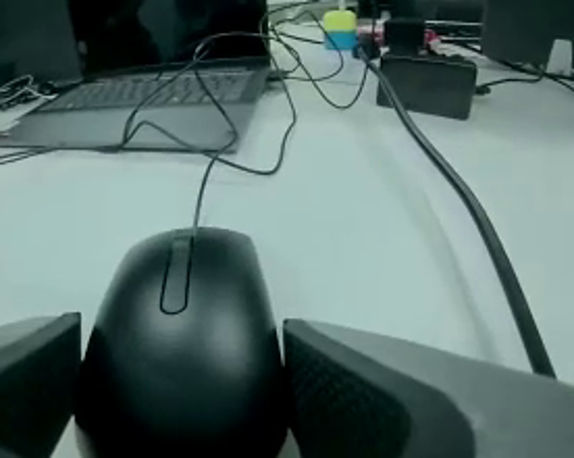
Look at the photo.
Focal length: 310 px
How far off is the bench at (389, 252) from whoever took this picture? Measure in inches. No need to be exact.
About 7 in.
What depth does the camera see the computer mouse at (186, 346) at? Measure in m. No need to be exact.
Roughly 0.10 m from the viewpoint.
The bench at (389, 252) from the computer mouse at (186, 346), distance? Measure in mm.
~110 mm
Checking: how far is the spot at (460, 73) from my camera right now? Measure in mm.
Looks like 258 mm.
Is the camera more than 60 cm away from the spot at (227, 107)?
no
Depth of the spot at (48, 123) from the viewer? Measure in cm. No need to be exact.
It's 27 cm away.
